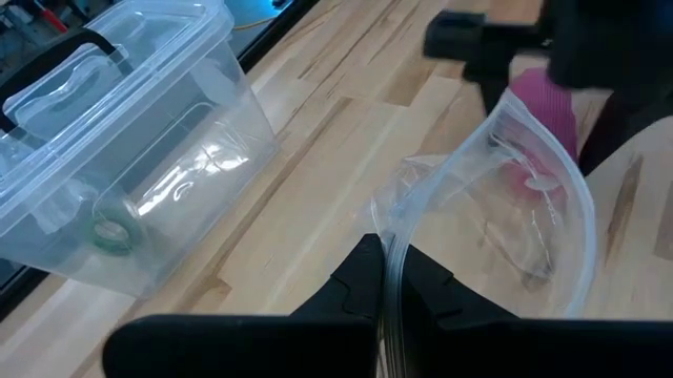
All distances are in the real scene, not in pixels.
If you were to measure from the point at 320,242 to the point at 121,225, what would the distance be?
0.549 ft

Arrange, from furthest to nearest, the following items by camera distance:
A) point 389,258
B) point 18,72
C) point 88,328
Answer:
1. point 88,328
2. point 18,72
3. point 389,258

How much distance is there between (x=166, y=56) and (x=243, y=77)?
8.2 centimetres

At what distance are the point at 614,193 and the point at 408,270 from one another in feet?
0.85

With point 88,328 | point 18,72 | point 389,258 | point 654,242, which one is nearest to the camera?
point 389,258

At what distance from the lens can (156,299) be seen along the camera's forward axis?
0.32m

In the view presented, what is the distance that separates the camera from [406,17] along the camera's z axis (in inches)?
18.86

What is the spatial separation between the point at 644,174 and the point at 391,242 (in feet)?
0.88

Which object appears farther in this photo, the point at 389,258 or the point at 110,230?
the point at 110,230

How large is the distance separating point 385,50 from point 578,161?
11.35 inches

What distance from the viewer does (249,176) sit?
0.38 metres

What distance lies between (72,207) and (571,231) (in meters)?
0.36

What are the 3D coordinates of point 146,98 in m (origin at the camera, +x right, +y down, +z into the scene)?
(-0.137, -0.067, 0.239)

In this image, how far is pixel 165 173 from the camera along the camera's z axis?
0.969 feet

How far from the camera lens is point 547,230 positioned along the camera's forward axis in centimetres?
25.2

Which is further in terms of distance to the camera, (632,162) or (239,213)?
(239,213)

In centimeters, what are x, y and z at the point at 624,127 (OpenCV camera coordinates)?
(17.3, -4.0, 20.4)

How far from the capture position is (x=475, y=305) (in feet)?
0.20

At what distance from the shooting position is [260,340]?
3.5 centimetres

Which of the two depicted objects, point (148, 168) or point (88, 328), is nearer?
point (148, 168)

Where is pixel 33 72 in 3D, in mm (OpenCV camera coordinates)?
(-237, -93, 261)

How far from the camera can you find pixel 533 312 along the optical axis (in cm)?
22.5

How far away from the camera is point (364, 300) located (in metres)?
0.06
